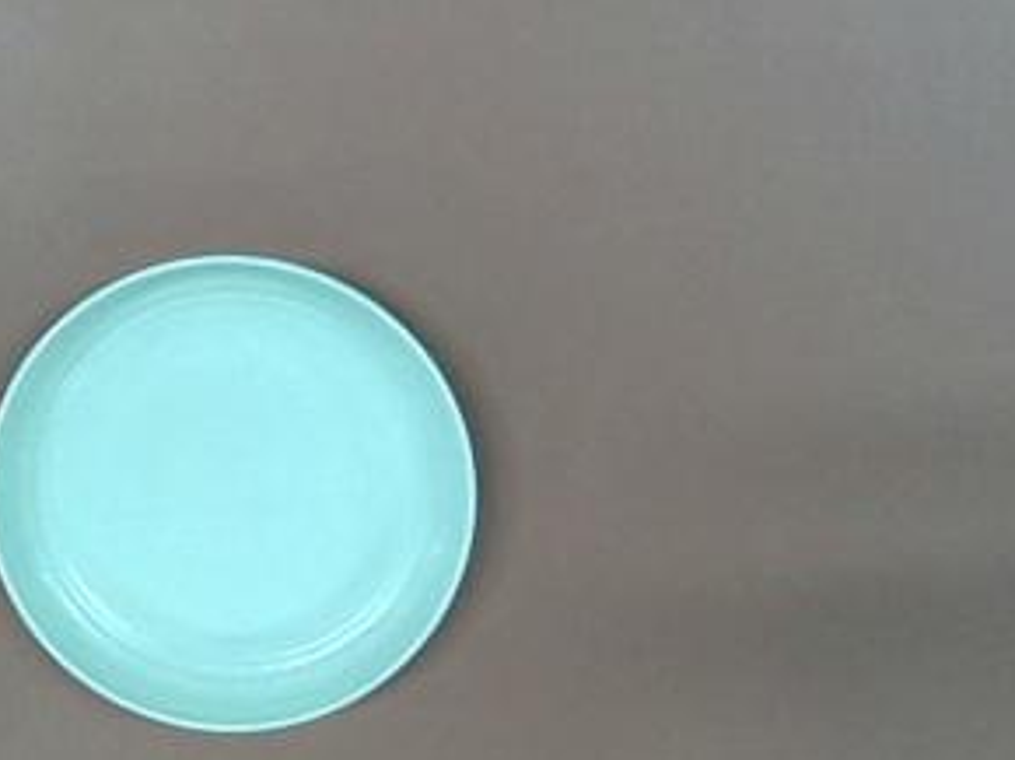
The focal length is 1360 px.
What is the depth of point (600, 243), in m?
0.557
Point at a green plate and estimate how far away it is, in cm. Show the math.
Location: (236, 492)
Edge pixels: (231, 257), (231, 730)
Span in pixels = 730 − 257 = 473 px
Real span ≈ 19.8 cm
Distance = focal length × real span / span in pixels = 1360 × 19.8 / 473 = 56.9 cm
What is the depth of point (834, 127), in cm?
54.9
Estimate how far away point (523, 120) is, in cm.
54.9
